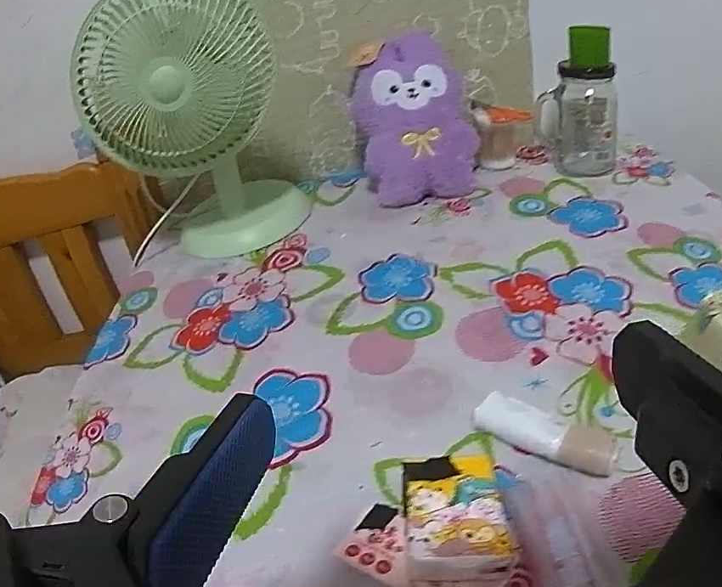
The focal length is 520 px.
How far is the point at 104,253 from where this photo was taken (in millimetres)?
782

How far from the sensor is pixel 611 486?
26.7 cm

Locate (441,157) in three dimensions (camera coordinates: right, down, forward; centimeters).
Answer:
(9.0, -15.7, 58.6)

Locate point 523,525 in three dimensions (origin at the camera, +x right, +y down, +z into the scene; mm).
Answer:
(82, 128, 256)

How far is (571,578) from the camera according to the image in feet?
0.71

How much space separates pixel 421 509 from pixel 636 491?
12.7 centimetres

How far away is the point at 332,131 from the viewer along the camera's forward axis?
70.7cm

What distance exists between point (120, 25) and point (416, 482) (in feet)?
1.48

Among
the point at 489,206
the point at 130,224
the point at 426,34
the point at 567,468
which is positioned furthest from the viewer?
the point at 130,224

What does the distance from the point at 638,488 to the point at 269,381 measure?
0.28 metres

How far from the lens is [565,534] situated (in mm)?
234

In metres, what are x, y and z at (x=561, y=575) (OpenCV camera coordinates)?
(0.090, 0.144, 0.221)

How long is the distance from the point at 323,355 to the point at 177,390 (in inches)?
5.06

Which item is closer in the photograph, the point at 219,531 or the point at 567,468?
the point at 219,531

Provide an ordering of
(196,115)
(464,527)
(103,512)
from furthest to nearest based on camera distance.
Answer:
(196,115) > (464,527) > (103,512)

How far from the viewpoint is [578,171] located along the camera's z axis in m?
0.60

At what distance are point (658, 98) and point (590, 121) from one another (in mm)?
239

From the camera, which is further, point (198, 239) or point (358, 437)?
point (198, 239)

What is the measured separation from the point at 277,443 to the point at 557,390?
0.20 meters

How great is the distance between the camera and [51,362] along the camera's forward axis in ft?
2.76

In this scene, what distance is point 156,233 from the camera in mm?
684

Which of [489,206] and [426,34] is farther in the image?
[426,34]

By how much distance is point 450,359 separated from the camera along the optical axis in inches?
15.26
